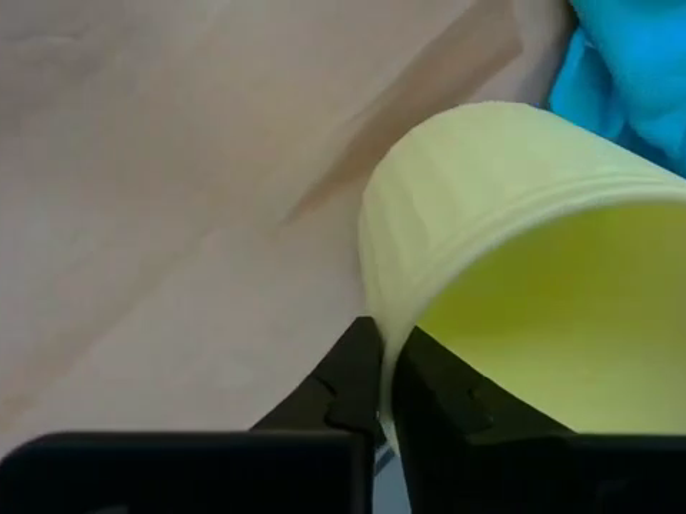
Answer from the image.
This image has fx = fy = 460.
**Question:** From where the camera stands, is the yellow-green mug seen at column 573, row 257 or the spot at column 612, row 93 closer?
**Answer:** The yellow-green mug seen at column 573, row 257

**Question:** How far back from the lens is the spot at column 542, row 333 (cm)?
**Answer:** Roughly 14.5 centimetres

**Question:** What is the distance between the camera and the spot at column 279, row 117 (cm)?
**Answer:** Roughly 14.5 centimetres

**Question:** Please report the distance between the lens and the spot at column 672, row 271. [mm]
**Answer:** Roughly 119 millimetres

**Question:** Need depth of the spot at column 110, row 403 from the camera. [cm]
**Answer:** Roughly 15.6 centimetres

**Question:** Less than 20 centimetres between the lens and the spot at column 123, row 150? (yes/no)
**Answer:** Yes

